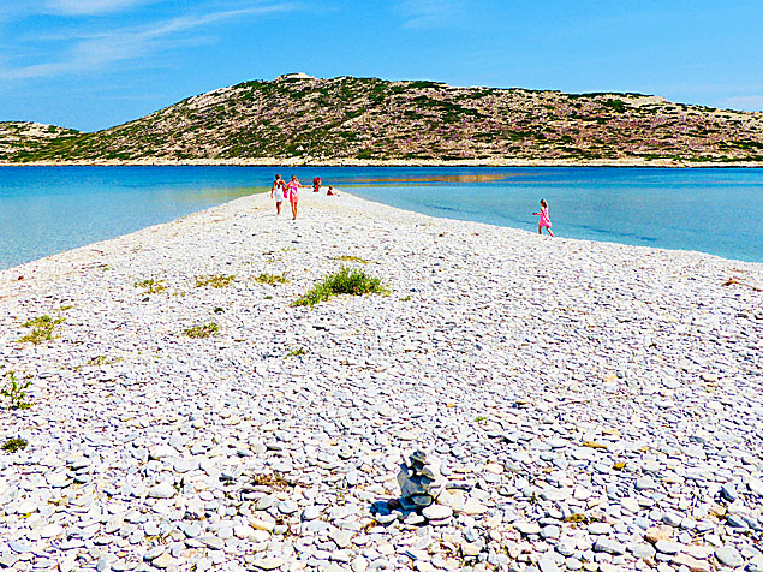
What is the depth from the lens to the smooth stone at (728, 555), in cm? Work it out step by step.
Edge pixels: (715, 556), (742, 557)
Real span parallel to the image plane: about 27.0 cm
Apparent span = sqrt((742 - 715)^2 + (557 - 556)^2) = 27 px
Focal length: about 580 px
Distance from the camera = focal length * real span / apparent span = 580 * 27.0 / 27 = 580.0 cm
